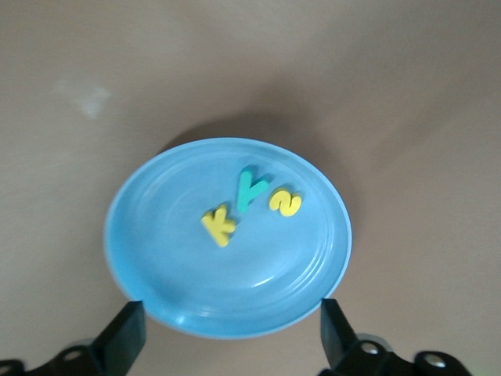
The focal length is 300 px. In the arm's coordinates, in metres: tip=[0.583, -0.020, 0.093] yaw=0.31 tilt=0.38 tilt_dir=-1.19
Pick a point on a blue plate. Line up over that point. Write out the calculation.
Blue plate: at (249, 287)
Where the gripper would land: (236, 214)
Error right in the image ≈ 0.009 m
Error up in the image ≈ -0.081 m
Image right, in the arm's axes = (cos(yaw), sin(yaw)) = (cos(0.31), sin(0.31)) = (0.952, 0.305)
Image up, in the arm's axes = (-sin(yaw), cos(yaw)) = (-0.305, 0.952)
Move = error right × image right + error up × image up = 0.009 × (0.952, 0.305) + (-0.081) × (-0.305, 0.952) = (0.033, -0.074) m
Goal = tip + move = (0.583, -0.020) + (0.033, -0.074) = (0.616, -0.094) m
Length of the move = √(0.033² + (-0.074)²) = 0.081 m
Lined up before moving (within 0.02 m)? 0.081 ≥ 0.02, so no
